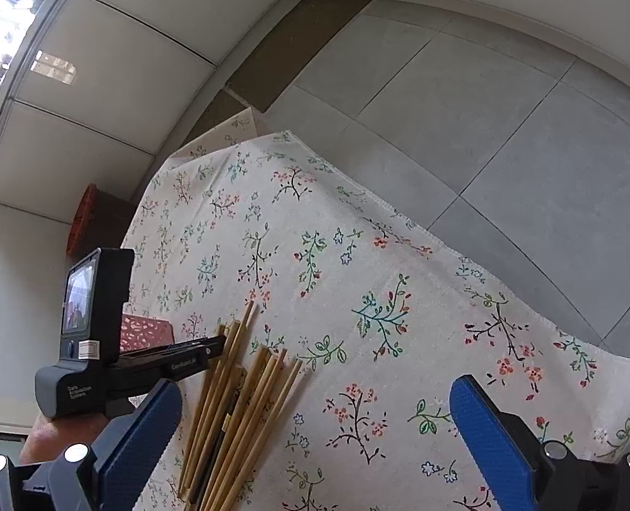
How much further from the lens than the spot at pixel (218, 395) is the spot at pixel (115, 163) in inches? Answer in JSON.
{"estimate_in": 30.1}
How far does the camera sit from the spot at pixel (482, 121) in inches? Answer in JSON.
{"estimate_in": 18.7}
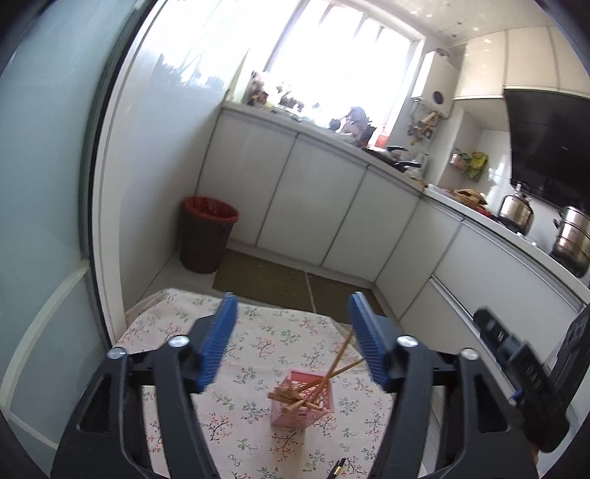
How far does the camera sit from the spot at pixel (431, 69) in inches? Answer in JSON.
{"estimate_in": 45.3}
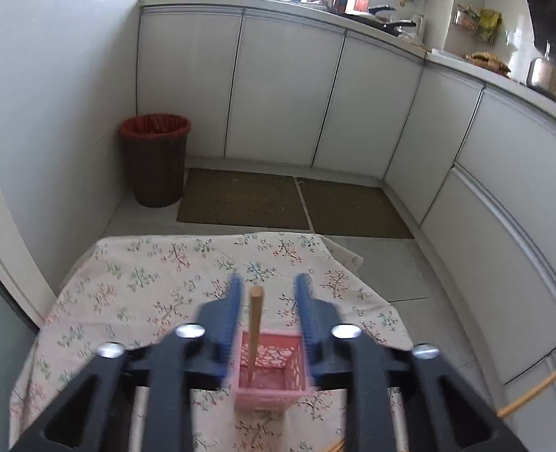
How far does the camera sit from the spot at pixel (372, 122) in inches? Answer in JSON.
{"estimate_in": 42.3}
